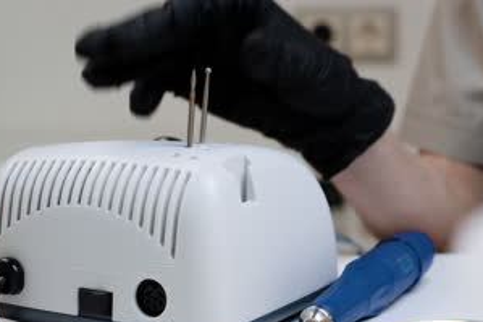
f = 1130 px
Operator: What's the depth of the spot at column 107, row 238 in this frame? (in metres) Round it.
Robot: 0.50 m.
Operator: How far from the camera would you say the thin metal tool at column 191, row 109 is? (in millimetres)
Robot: 546 mm.
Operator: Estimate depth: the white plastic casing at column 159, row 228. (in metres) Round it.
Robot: 0.49 m.
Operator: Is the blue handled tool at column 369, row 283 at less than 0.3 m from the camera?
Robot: Nope.
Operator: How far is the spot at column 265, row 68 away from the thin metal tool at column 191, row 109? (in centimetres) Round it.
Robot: 5 cm.
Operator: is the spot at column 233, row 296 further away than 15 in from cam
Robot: Yep.
